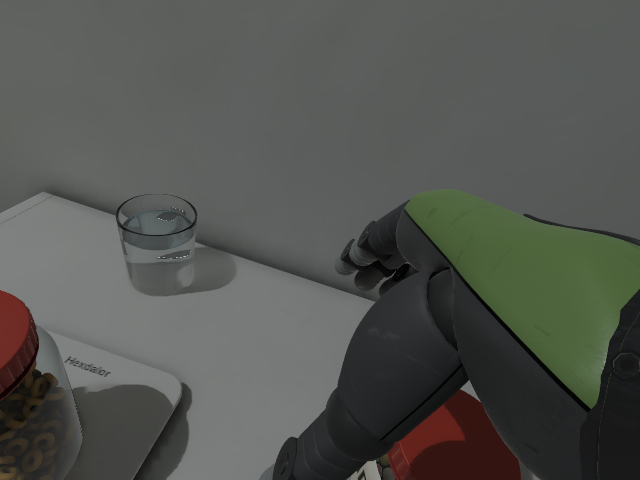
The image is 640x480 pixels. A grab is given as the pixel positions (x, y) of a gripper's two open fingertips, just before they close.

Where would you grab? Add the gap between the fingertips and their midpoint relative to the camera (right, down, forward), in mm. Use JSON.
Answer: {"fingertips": [[114, 252], [200, 247]], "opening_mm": 90, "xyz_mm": [-185, 11, 411]}

